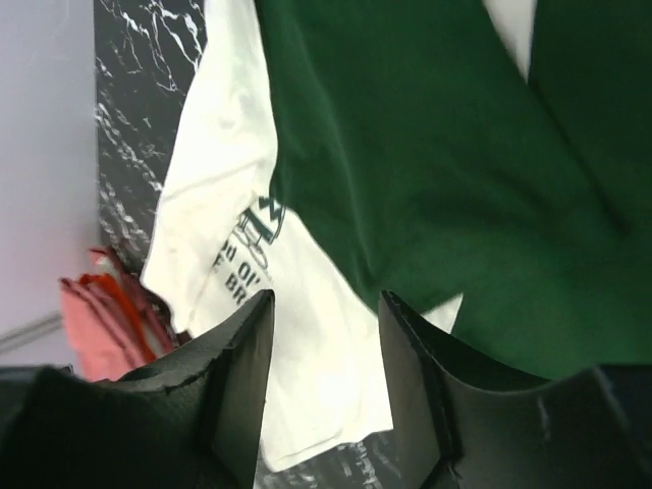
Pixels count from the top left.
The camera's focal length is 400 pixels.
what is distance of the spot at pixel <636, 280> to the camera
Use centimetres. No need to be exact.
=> About 18 centimetres
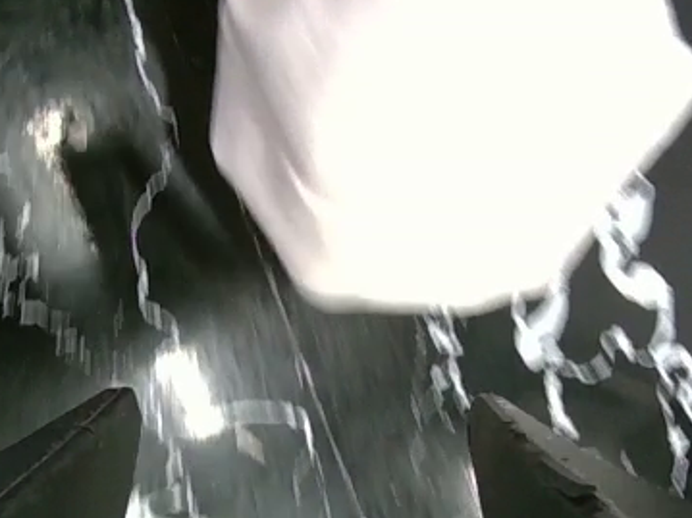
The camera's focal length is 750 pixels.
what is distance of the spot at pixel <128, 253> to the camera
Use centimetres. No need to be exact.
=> About 17 centimetres
